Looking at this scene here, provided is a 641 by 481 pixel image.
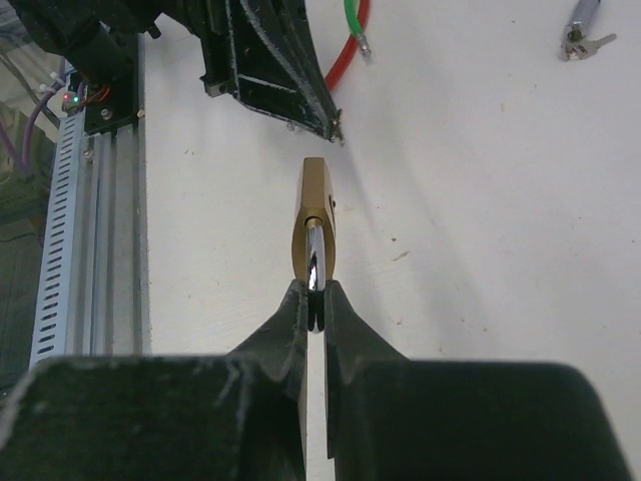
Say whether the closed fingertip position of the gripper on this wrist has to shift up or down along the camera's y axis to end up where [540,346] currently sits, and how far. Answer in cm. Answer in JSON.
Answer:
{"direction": "down", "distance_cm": 5.6}

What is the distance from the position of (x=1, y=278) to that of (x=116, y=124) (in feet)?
1.73

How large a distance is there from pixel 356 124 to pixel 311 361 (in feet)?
1.12

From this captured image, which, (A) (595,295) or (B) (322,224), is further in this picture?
(A) (595,295)

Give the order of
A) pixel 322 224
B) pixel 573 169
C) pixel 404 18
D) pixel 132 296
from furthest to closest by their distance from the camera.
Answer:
1. pixel 404 18
2. pixel 132 296
3. pixel 573 169
4. pixel 322 224

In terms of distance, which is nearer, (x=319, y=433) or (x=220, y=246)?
(x=319, y=433)

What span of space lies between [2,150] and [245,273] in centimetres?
78.8

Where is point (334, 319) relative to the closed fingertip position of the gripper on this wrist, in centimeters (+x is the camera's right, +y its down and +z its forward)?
(0.5, 0.2, -4.8)

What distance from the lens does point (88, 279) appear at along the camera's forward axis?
392 mm

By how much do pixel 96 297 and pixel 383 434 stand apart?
419 millimetres

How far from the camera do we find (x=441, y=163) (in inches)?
14.09

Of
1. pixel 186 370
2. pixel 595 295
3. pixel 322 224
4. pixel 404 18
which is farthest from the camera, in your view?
pixel 404 18

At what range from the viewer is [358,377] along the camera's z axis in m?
0.04

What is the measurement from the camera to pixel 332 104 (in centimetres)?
26.4

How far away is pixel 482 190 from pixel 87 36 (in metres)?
0.47

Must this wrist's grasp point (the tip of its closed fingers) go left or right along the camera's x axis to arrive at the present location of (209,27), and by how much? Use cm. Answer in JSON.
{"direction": "left", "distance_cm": 7.4}

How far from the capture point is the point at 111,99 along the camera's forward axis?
49.6 cm

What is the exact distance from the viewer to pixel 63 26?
0.42 meters

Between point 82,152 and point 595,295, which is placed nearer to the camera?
point 595,295

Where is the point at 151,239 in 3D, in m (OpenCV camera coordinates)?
(-0.172, -0.003, 0.392)

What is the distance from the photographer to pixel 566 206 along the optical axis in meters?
0.32

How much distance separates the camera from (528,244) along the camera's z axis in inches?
12.18

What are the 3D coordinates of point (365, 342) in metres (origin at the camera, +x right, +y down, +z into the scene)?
(0.010, 0.022, 0.087)

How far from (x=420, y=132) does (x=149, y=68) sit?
1.230 ft

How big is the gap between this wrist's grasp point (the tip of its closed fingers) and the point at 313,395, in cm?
4.1

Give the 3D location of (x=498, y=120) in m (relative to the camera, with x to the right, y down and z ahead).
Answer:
(0.166, -0.115, 0.365)

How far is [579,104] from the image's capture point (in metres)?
0.35
